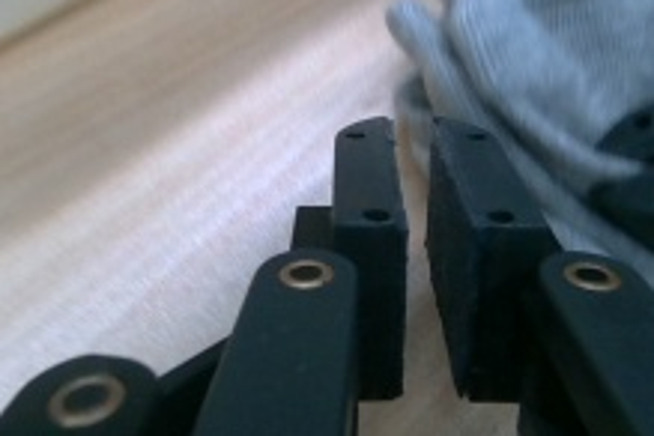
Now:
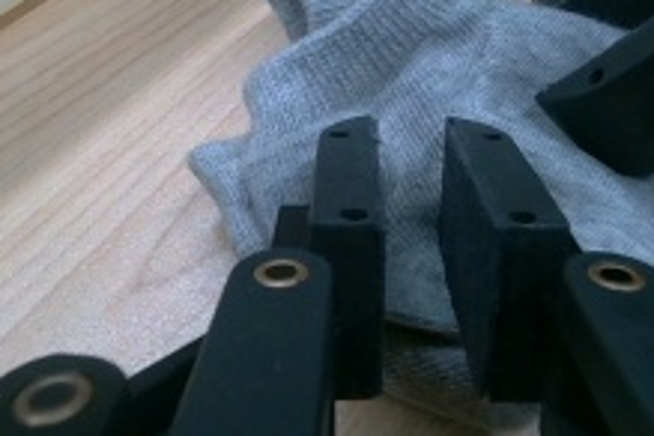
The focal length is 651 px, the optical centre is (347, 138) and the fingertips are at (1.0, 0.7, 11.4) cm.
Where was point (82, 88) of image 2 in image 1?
[202, 60]
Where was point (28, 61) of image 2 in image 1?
[146, 26]
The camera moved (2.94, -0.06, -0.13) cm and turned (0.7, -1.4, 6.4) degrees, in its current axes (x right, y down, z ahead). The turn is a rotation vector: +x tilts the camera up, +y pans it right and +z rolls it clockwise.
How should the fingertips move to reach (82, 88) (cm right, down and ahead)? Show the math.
Same point in image 1: (202, 60)
Lens distortion: small
With the camera's turn undone = (202, 60) rotated by (-0.7, 1.4, -6.4) degrees = (211, 84)
Parallax in x = 211 − 82 = 129 px
Pixels from centre = 211 − 347 = -136 px
Depth = (focal length × move right − pixels from centre × move ahead) / parallax = (651 × 2.94 − (-136) × (-0.13)) / 129 = (1913.94 − 17.68) / 129 = 1896.26 / 129 = 14.7 cm
Right of the camera = (x − centre x) × depth / focal length = (82 − 347) × 14.7 / 651 = -6.0 cm
Down from the camera = (y − centre y) × depth / focal length = (88 − 138) × 14.7 / 651 = -1.1 cm
From the fingertips = (right, down, depth) − fingertips = (-6.0, -1.1, 14.7) − (1.0, 0.7, 11.4) = (-7.0, -1.8, 3.3) cm
Between the fingers? no
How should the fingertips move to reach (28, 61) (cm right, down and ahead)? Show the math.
Same point in image 1: (146, 26)
Lens distortion: small
With the camera's turn undone = (146, 26) rotated by (-0.7, 1.4, -6.4) degrees = (153, 57)
Parallax in x = 153 − 28 = 125 px
Pixels from centre = 153 − 347 = -194 px
Depth = (focal length × move right − pixels from centre × move ahead) / parallax = (651 × 2.94 − (-194) × (-0.13)) / 125 = (1913.94 − 25.22) / 125 = 1888.72 / 125 = 15.1 cm
Right of the camera = (x − centre x) × depth / focal length = (28 − 347) × 15.1 / 651 = -7.4 cm
Down from the camera = (y − centre y) × depth / focal length = (61 − 138) × 15.1 / 651 = -1.8 cm
From the fingertips = (right, down, depth) − fingertips = (-7.4, -1.8, 15.1) − (1.0, 0.7, 11.4) = (-8.4, -2.5, 3.7) cm
Between the fingers? no
